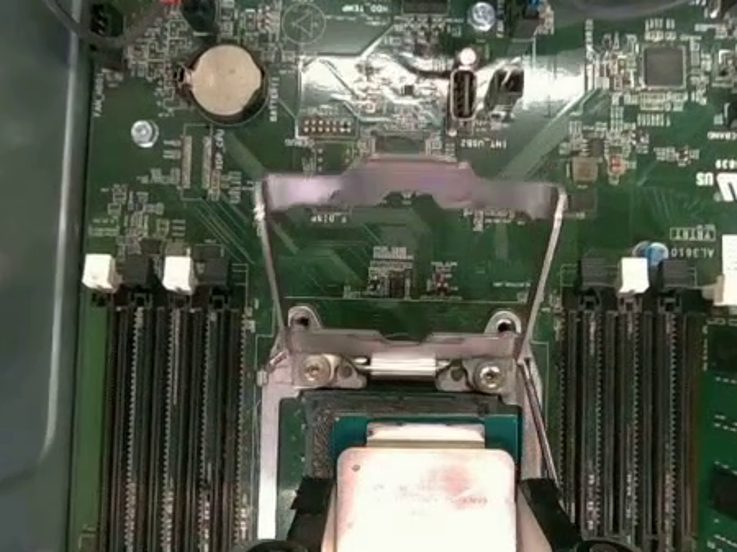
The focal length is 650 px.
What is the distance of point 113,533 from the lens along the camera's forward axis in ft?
0.585

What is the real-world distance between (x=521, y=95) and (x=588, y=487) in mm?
106

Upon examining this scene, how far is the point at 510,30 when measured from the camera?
0.592ft

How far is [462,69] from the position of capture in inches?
6.56

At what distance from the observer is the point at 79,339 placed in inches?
7.16

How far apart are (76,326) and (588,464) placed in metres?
0.144

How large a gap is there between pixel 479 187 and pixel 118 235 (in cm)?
10.2

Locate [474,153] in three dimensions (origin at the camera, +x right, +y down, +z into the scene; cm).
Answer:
(3.0, -3.4, 18.0)

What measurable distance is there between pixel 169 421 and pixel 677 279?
13.8 centimetres

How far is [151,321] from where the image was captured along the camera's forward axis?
178 millimetres

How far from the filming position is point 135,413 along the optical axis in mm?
180

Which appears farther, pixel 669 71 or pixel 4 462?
pixel 669 71

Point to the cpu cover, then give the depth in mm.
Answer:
(410, 176), 180 mm

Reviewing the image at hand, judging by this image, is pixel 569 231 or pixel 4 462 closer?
pixel 4 462

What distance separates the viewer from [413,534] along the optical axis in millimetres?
159

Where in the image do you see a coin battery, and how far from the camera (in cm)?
(226, 79), 17.8 cm

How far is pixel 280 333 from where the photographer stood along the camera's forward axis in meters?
0.179

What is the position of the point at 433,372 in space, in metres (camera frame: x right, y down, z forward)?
(0.017, 0.025, 0.171)
